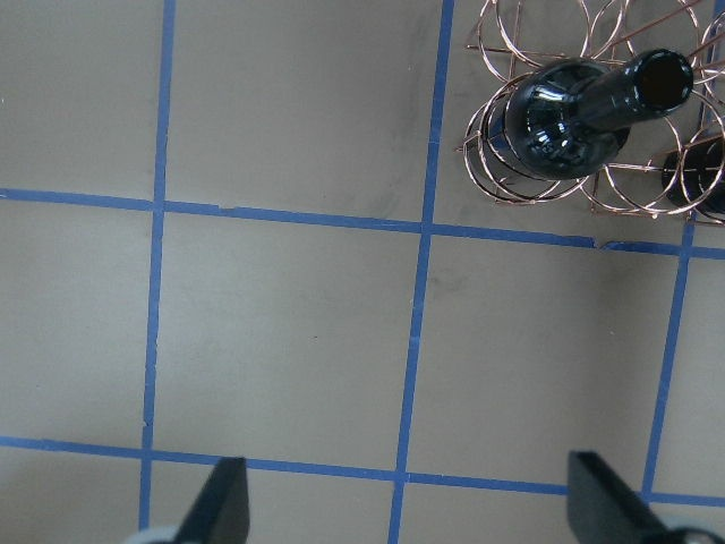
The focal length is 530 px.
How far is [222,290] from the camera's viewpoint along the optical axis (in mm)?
488

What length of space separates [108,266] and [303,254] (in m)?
0.18

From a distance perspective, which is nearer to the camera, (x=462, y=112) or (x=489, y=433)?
(x=462, y=112)

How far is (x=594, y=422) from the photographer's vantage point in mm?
499

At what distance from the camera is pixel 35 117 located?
471 mm

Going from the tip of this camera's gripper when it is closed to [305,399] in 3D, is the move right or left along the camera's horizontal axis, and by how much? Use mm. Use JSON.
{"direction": "left", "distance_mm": 68}

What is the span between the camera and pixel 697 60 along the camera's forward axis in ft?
1.49

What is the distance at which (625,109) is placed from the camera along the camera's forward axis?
0.752 ft

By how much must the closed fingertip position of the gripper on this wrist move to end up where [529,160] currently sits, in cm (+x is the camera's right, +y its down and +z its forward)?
(8.8, -12.5, 15.8)

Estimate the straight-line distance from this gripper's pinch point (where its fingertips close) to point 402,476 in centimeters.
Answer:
37.4

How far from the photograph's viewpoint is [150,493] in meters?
0.51

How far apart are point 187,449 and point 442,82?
41.5 cm

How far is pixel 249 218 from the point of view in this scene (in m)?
0.48

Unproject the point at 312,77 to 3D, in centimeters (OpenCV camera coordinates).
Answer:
(-4.7, -17.2, 46.5)

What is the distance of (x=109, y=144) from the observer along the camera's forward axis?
473 mm

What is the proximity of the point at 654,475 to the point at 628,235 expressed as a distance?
9.21 inches

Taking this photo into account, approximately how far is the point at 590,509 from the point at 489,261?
364mm

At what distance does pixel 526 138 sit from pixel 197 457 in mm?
412

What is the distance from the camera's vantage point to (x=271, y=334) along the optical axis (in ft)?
1.61

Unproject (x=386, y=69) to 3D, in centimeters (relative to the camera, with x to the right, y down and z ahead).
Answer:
(1.9, -17.8, 46.4)

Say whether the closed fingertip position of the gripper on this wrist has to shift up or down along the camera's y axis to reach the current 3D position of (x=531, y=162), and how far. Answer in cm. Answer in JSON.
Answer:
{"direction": "up", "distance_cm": 12.4}

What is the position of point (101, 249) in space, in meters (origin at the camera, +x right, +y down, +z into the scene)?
(-0.242, -0.020, 0.484)

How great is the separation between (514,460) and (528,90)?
350 millimetres

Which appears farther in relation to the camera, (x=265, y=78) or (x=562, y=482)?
(x=562, y=482)

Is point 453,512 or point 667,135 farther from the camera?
point 453,512
